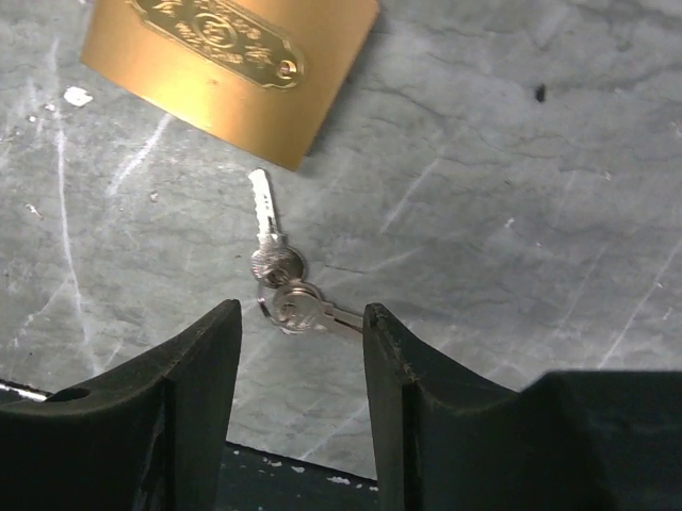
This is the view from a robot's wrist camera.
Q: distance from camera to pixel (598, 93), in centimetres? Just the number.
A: 13.5
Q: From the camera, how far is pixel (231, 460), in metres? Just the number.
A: 0.212
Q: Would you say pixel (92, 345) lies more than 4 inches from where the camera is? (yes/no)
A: yes
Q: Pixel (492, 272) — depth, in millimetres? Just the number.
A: 163
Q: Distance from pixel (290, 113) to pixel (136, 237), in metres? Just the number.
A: 0.076
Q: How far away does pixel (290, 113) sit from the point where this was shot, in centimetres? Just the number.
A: 12.6
